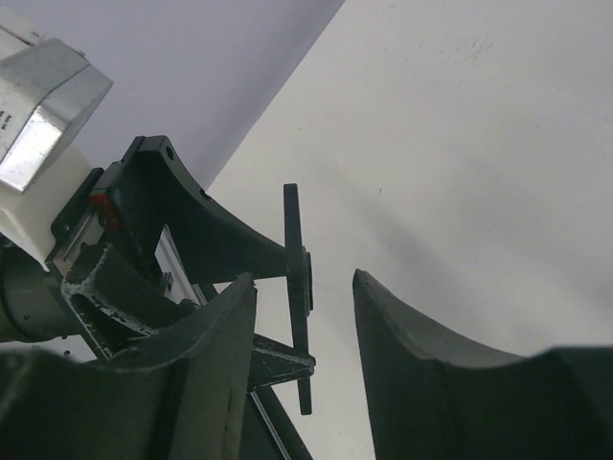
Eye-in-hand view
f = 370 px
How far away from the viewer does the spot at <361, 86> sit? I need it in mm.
524 mm.
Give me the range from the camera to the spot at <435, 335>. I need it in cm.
That's 8.2 cm.
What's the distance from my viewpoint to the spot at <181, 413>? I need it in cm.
The camera is 6.2 cm from the spot at <181, 413>.
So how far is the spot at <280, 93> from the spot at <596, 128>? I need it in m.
approx 0.447 m
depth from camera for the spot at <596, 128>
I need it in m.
I'd estimate 0.338 m.
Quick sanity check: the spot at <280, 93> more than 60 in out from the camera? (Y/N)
N
